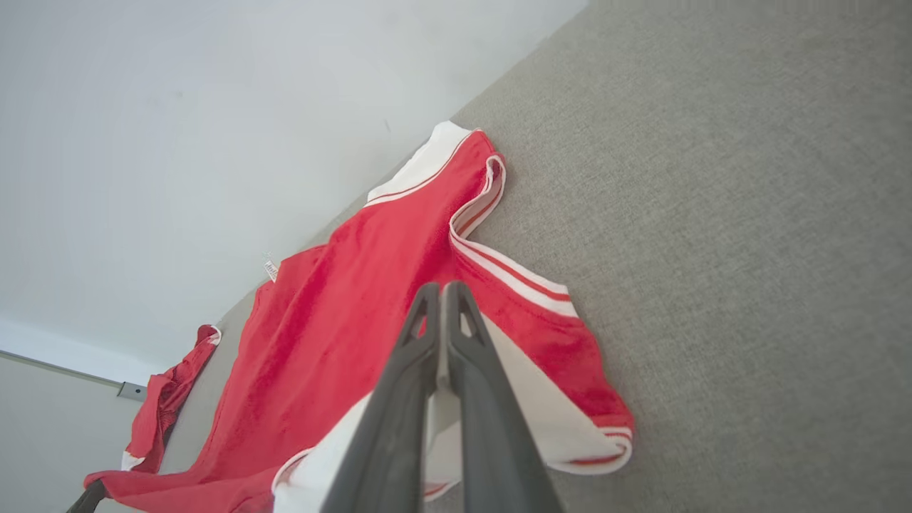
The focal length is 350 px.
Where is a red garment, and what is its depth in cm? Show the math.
Pixel: (169, 387)
Opposite edges: (147, 388), (182, 405)
Apparent size = √((182 − 147)² + (405 − 388)²) = 39 px
True size ≈ 6.2 cm
Distance from the camera = focal length × true size / apparent size = 350 × 6.2 / 39 = 55.6 cm
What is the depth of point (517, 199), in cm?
24.1
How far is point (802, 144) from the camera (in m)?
0.145
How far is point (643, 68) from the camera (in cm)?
22.7
